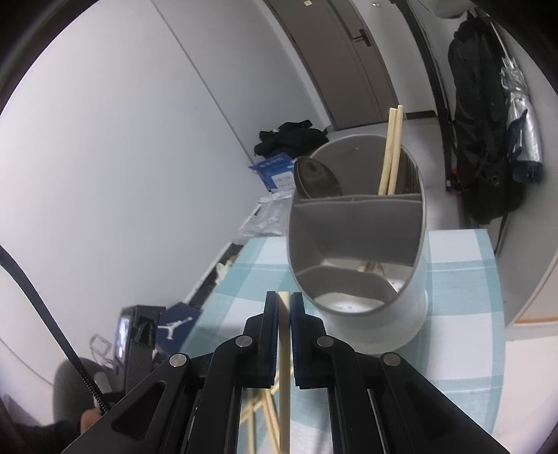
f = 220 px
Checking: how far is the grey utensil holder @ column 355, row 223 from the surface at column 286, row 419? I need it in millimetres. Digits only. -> 147
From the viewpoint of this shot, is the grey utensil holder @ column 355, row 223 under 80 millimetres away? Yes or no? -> No
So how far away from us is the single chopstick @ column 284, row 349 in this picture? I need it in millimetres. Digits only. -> 119
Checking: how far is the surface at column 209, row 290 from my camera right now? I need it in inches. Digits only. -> 42.5
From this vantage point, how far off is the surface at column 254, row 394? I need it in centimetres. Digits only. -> 20.6
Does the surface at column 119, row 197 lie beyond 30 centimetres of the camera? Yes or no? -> Yes
